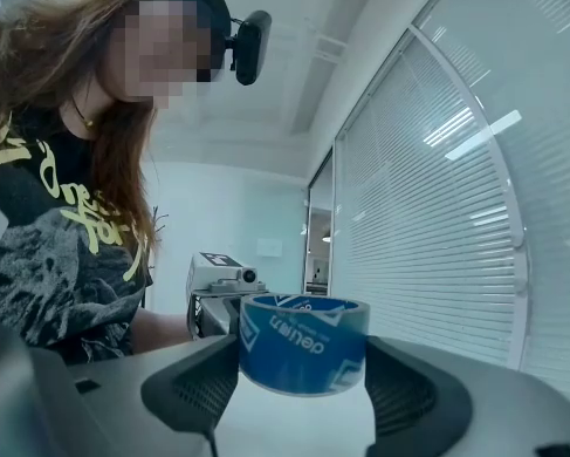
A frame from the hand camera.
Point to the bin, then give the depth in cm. I don't see the bin anywhere in the frame.
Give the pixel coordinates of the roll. <301, 343>
